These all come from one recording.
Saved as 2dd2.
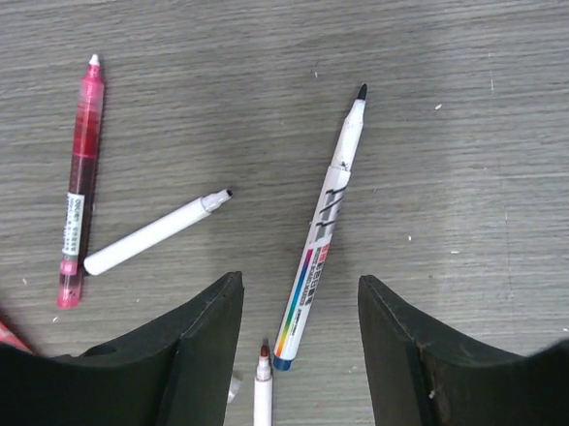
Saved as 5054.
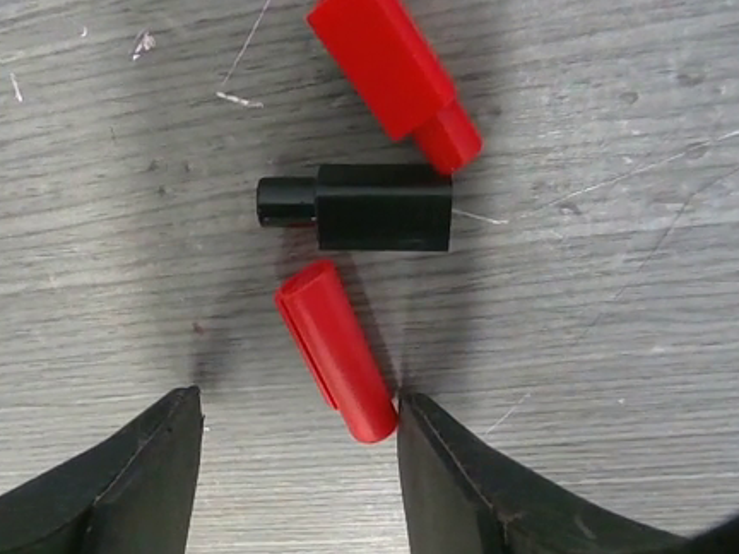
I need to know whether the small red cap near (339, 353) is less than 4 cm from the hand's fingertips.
Yes
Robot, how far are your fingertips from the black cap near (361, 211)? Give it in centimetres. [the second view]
Distance is 5.2 cm.
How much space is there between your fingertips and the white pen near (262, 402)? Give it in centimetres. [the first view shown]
approx 7.9 cm
